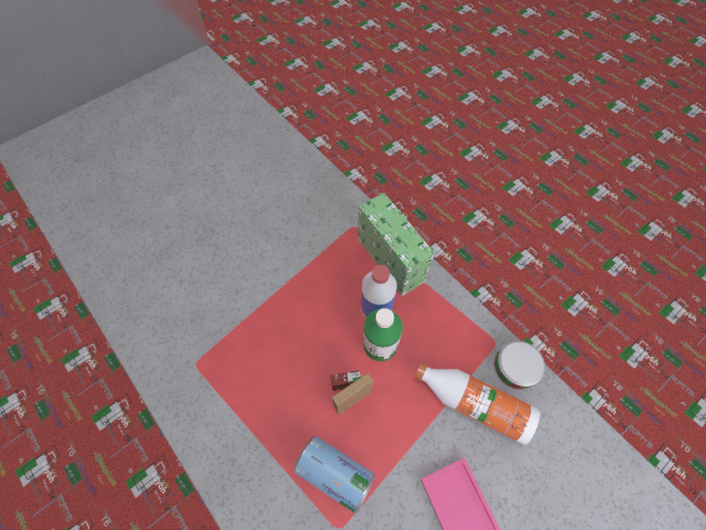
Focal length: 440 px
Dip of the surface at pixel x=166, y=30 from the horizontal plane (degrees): 90
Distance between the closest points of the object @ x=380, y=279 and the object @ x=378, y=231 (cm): 2.6
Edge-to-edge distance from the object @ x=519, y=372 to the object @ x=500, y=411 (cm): 2.6
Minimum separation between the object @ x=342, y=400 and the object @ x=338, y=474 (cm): 5.2
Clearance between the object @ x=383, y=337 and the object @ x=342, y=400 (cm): 5.1
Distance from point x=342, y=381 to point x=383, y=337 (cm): 11.8
